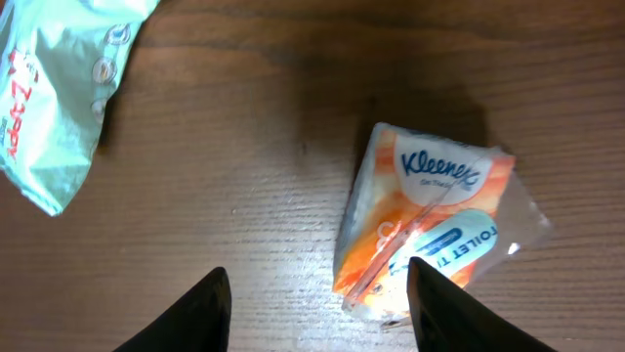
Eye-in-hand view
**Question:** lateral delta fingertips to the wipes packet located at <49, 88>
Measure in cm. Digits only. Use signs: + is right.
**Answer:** -9.7

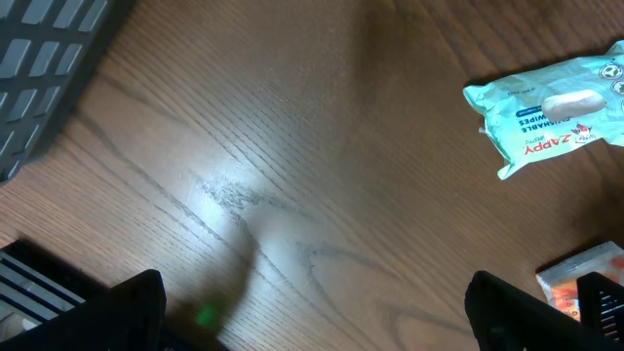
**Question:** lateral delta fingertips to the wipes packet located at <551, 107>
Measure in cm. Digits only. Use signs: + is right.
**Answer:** 18.1

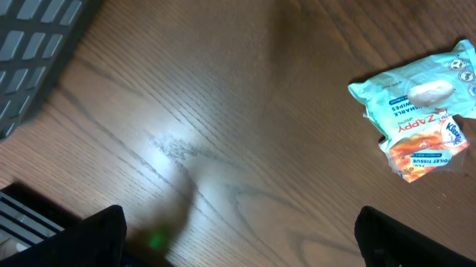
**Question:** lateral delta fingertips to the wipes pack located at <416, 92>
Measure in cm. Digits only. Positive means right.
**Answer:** 17.9

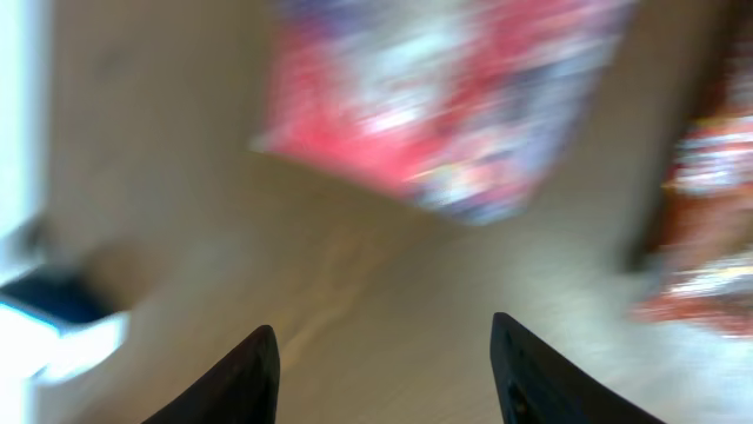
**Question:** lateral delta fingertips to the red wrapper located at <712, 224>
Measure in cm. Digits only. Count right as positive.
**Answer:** 14.5

